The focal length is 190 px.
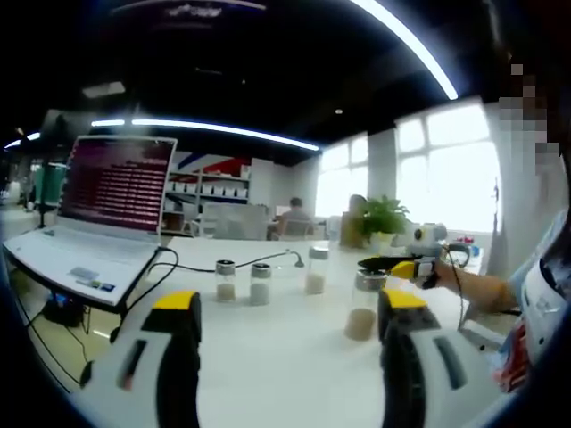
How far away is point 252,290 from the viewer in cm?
38.1

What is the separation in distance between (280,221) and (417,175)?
228.6 centimetres

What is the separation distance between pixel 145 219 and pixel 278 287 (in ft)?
1.27

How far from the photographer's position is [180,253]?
68.6 cm

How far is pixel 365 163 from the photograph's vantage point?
336.8 cm

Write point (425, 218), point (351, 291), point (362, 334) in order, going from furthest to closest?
point (425, 218)
point (351, 291)
point (362, 334)

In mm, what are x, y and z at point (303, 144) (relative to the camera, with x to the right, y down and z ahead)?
(297, -1568, 4104)

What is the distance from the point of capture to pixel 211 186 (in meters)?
4.82

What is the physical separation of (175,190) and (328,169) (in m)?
4.16

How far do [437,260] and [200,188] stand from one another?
17.228ft

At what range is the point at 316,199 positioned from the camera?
4.80m

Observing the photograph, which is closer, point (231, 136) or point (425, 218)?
point (425, 218)

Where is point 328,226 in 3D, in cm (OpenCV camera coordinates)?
(30.5, 11.4, 147.7)

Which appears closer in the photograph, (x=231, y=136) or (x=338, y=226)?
(x=338, y=226)

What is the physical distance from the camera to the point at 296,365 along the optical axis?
19.7cm

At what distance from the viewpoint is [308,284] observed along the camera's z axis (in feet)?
1.56

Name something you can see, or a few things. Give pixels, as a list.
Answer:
- laptop screen [120, 183]

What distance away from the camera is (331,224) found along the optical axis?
4.813 ft
